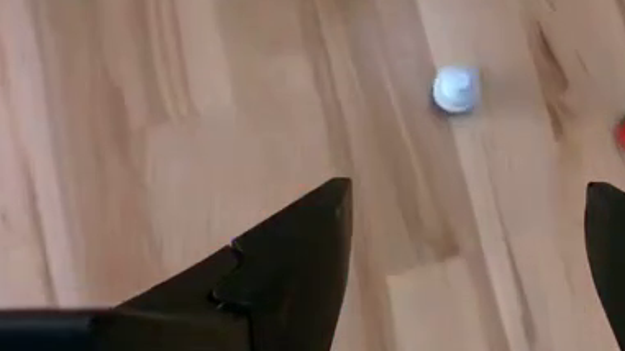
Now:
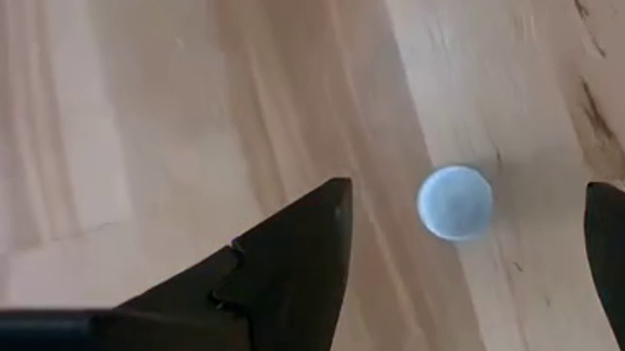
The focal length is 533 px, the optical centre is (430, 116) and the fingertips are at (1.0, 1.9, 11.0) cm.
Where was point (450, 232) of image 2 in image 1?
[450, 106]
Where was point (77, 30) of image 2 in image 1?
out of view
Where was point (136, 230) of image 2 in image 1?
[236, 117]
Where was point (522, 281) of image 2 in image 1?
[493, 151]
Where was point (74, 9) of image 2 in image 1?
out of view
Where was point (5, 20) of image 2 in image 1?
out of view
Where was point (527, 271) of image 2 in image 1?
[497, 145]
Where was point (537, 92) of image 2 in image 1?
[508, 31]
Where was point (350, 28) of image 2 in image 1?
out of view
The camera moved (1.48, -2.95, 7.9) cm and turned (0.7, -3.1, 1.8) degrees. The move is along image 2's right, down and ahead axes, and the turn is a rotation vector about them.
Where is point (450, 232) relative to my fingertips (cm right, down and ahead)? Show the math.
Match in image 1: (450, 106)
Lens distortion: small
With the camera's turn undone = (450, 106) rotated by (-0.7, 3.1, -1.8) degrees = (479, 111)
Parallax in y = 111 − 232 = -121 px
Pixels from centre = 111 − 116 = -5 px
Depth = (focal length × move down − pixels from centre × move ahead) / parallax = (533 × (-2.95) − (-5) × 7.9) / (-121) = (-1572.35 − (-39.5)) / (-121) = -1532.85 / (-121) = 12.7 cm
Right of the camera = (x − centre x) × depth / focal length = (450 − 430) × 12.7 / 533 = 0.5 cm
Down from the camera = (y − centre y) × depth / focal length = (232 − 116) × 12.7 / 533 = 2.8 cm
From the fingertips = (right, down, depth) − fingertips = (0.5, 2.8, 12.7) − (1.0, 1.9, 11.0) = (-0.5, 0.9, 1.7) cm
Would closing now pinch that exact spot? maybe
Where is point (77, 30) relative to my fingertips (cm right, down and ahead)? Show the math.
Match in image 1: out of view, so can't triangulate
Depth by eye ≈ 16.4 cm
Right of the camera = (x − centre x) × depth / focal length = (77 − 430) × 16.4 / 533 = -10.9 cm
Down from the camera = (y − centre y) × depth / focal length = (30 − 116) × 16.4 / 533 = -2.6 cm
From the fingertips = (right, down, depth) − fingertips = (-10.9, -2.6, 16.4) − (1.0, 1.9, 11.0) = (-11.9, -4.5, 5.4) cm
Would closing now pinch that exact spot? no
